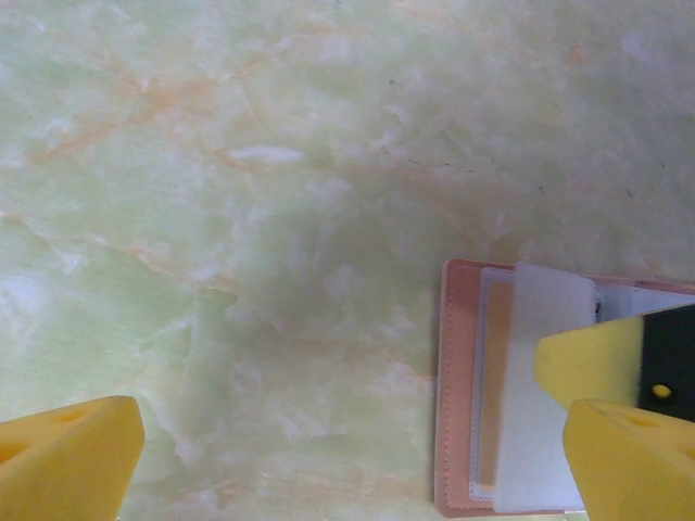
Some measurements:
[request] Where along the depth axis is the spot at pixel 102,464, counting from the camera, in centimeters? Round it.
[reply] 8 centimetres.
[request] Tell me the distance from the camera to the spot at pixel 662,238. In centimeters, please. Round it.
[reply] Roughly 22 centimetres from the viewpoint.
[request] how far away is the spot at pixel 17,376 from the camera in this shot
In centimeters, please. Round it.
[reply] 15 centimetres, roughly.
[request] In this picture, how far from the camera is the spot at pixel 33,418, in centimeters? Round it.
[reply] 8 centimetres, roughly.
